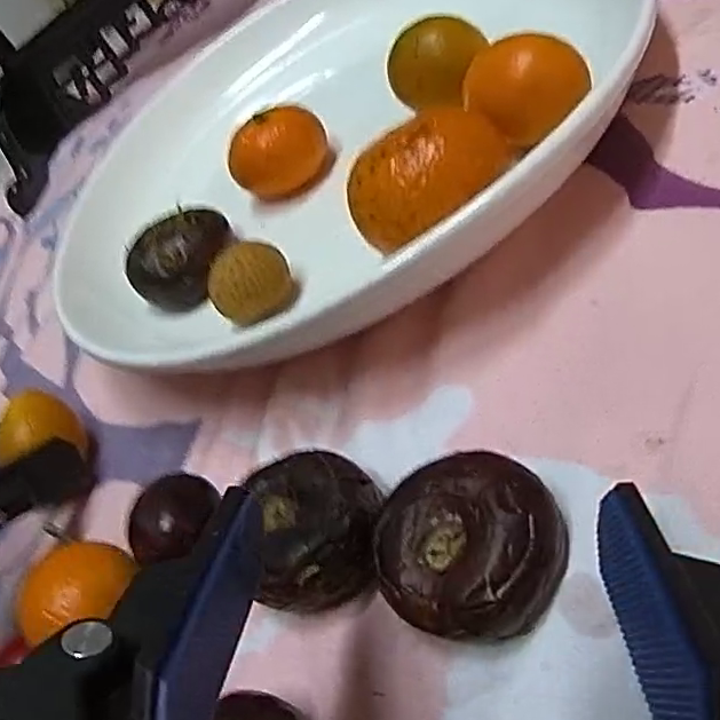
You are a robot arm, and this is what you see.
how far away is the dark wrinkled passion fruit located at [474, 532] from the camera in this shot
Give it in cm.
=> 13.3 cm.
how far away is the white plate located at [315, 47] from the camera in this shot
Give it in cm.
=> 33.5 cm.
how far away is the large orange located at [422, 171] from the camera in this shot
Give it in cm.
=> 17.3 cm.
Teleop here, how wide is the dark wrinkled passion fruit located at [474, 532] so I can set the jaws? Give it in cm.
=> 3.9 cm.
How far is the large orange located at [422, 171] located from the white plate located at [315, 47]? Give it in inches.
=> 7.9 in.
